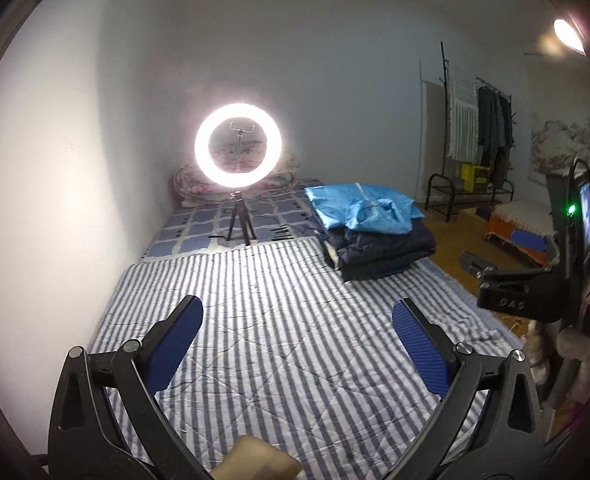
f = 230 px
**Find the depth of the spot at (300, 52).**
1358mm.

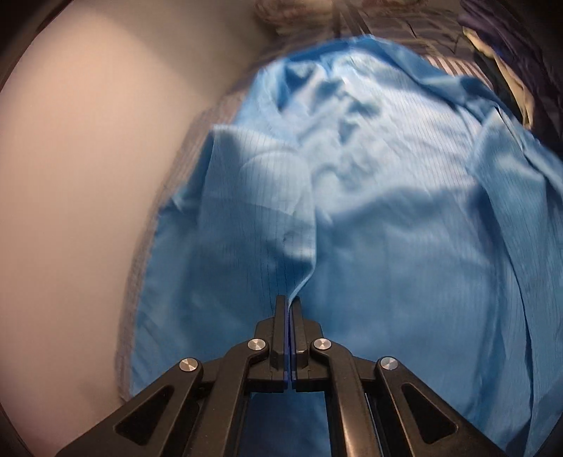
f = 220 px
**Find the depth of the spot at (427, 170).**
179mm.

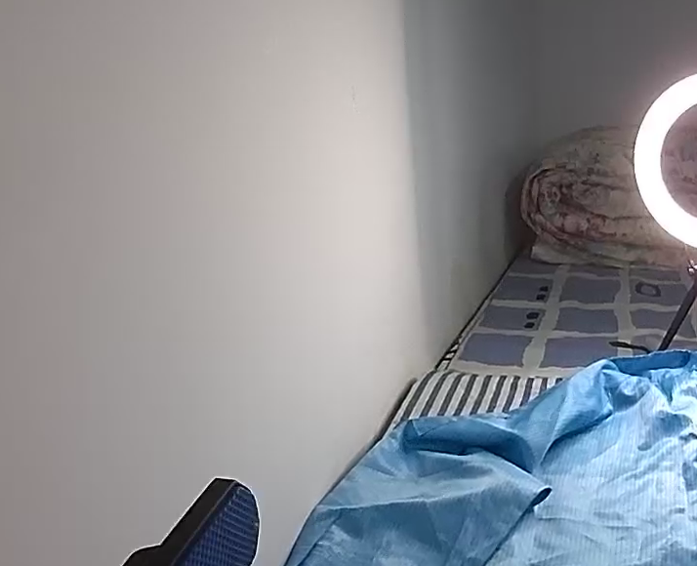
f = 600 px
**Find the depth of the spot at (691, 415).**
703mm.

